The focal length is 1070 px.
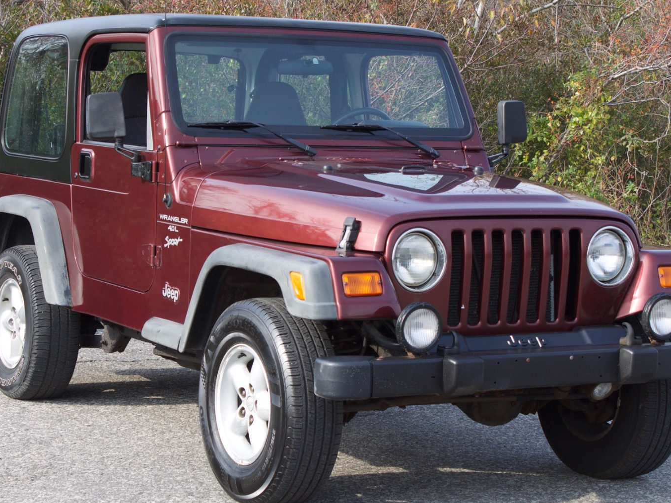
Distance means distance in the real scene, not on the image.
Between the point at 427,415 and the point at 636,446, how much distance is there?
1.63 m

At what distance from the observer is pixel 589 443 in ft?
15.7

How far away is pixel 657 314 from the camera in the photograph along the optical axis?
4.16m

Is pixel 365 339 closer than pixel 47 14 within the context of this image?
Yes

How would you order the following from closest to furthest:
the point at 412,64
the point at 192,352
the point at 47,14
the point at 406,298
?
the point at 406,298 < the point at 192,352 < the point at 412,64 < the point at 47,14

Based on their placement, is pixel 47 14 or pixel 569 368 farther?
pixel 47 14

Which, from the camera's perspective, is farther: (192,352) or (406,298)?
(192,352)

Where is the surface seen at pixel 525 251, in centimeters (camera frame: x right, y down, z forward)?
(71, 0, 404)

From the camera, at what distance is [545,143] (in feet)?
39.2

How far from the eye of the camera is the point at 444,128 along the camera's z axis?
5420 millimetres

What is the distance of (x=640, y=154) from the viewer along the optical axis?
12.0 m

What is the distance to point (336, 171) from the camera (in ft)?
15.1

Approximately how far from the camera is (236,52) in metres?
5.07

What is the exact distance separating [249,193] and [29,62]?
2.47m

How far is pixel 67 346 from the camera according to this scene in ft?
18.7

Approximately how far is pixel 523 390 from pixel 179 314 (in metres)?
1.50

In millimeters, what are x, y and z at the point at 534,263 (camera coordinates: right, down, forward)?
(762, 46, 4133)

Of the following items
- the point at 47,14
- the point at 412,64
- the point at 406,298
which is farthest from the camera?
the point at 47,14

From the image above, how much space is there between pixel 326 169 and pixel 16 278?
220 cm

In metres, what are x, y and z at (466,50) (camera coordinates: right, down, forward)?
(1.48, -2.28, 12.13)

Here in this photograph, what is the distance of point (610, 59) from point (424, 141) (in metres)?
6.93

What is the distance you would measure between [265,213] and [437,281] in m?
0.74

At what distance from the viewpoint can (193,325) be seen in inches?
175
